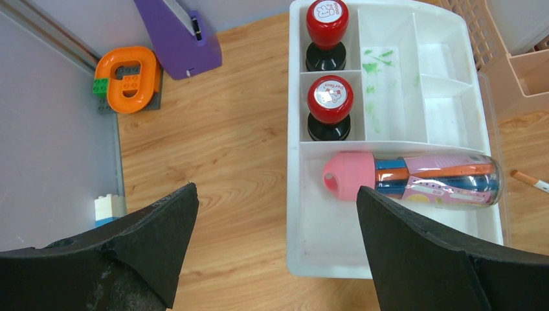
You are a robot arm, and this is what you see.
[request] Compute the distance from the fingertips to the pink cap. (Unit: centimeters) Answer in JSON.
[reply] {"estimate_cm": 9.6}
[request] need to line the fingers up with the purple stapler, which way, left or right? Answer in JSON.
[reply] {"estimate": "left"}
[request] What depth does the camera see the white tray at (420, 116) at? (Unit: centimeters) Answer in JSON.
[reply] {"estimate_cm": 25.3}
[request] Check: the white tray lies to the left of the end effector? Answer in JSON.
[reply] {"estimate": false}
